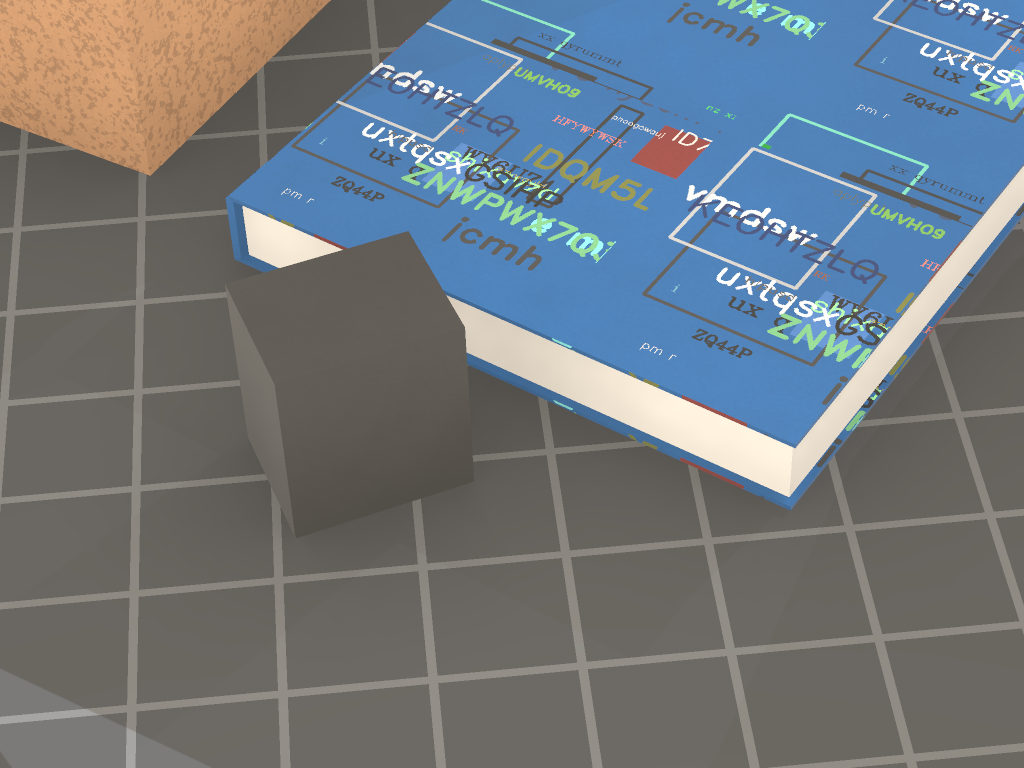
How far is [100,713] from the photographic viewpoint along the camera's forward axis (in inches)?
16.89

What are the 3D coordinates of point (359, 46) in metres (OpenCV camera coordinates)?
(-0.036, -0.079, 0.567)

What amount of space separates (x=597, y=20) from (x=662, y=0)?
0.02m

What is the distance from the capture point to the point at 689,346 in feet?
1.53

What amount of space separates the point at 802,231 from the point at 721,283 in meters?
0.02

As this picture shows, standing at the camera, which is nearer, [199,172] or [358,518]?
[358,518]

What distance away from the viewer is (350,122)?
1.698ft

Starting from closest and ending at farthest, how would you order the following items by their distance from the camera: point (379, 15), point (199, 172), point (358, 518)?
1. point (358, 518)
2. point (199, 172)
3. point (379, 15)

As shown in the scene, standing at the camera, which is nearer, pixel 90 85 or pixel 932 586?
pixel 932 586

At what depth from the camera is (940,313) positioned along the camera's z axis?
49.5cm

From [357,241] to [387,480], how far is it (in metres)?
0.06

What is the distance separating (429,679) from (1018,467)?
12.2 centimetres

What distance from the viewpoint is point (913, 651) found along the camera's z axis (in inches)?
17.07

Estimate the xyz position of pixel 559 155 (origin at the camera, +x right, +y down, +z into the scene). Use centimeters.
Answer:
(1.0, -4.8, 50.8)

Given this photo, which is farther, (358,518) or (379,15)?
(379,15)

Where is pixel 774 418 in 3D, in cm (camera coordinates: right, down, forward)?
(4.9, 0.6, 45.1)

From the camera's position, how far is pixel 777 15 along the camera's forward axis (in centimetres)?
54.0

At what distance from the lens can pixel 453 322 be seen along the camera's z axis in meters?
0.44

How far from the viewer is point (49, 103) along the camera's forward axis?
0.54 meters

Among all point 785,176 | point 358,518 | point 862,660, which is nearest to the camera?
point 862,660

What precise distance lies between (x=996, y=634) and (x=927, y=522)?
2.9 cm

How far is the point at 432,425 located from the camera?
1.481 feet

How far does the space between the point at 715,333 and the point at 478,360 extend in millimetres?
51
